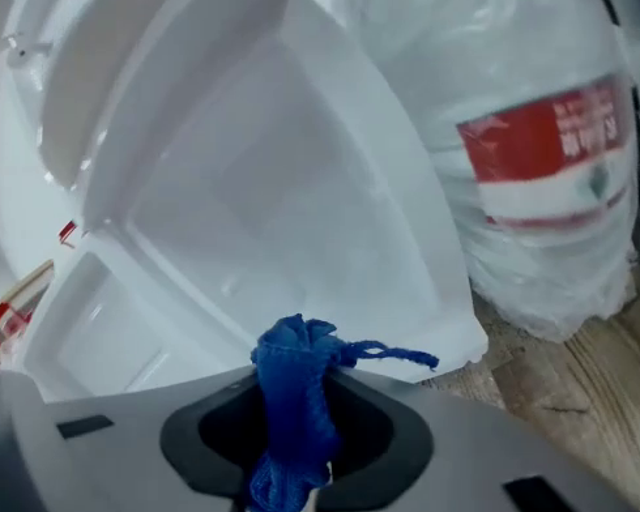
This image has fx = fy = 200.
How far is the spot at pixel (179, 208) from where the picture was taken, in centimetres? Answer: I'd estimate 15.2 cm.
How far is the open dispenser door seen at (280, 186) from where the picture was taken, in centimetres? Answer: I'd estimate 15.3 cm.
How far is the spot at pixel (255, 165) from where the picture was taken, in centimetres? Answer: I'd estimate 14.1 cm.
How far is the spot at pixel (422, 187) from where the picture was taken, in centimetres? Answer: I'd estimate 14.6 cm.
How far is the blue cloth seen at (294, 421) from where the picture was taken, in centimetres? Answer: I'd estimate 7.0 cm.
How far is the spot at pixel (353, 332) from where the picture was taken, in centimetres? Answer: I'd estimate 21.9 cm.
